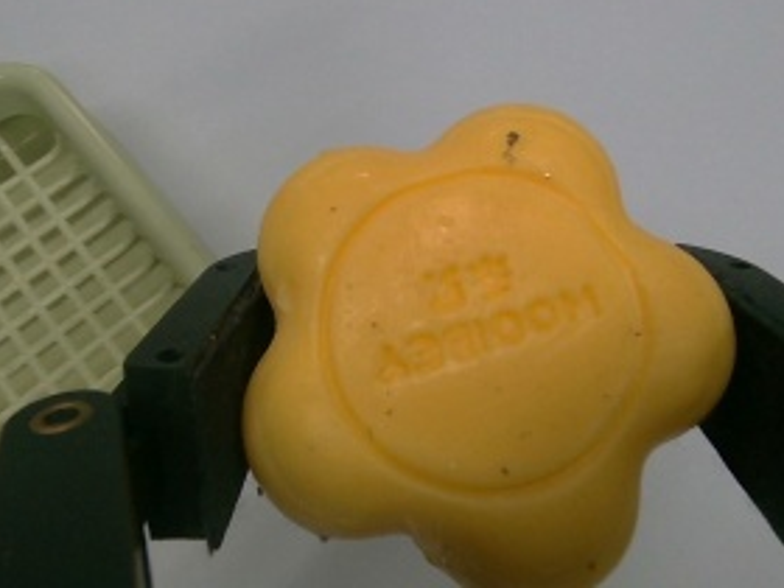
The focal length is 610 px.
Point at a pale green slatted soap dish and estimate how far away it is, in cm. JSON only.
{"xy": [9, 256], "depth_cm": 16.7}
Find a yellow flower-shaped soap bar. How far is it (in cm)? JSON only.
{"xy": [502, 348], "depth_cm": 6.4}
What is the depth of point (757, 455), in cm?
7.6
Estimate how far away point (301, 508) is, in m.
0.064
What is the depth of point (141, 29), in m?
0.217
